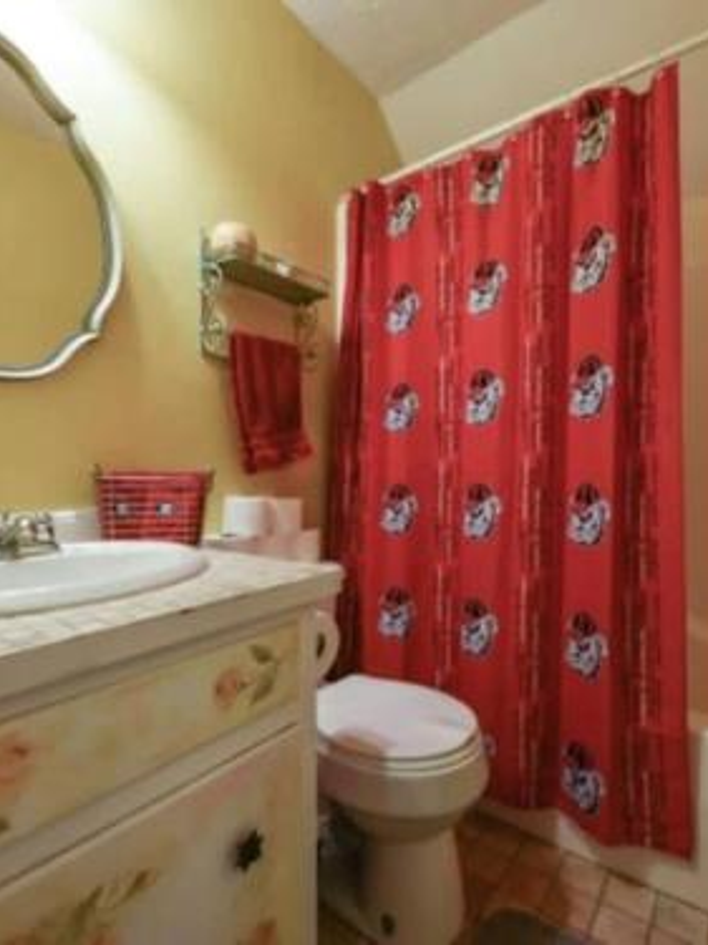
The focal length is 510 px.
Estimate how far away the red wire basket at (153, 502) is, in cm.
106.0
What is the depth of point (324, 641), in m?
0.95
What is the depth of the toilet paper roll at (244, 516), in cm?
126.2
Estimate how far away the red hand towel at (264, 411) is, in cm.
140.6
